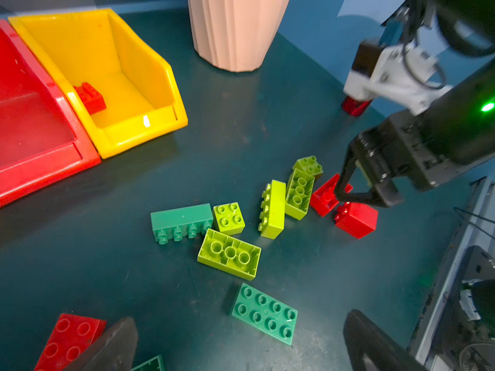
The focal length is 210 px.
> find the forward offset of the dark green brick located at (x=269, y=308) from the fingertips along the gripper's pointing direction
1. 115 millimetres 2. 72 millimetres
2
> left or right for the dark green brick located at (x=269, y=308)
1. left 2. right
2
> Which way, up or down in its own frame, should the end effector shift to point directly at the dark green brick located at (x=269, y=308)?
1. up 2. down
2
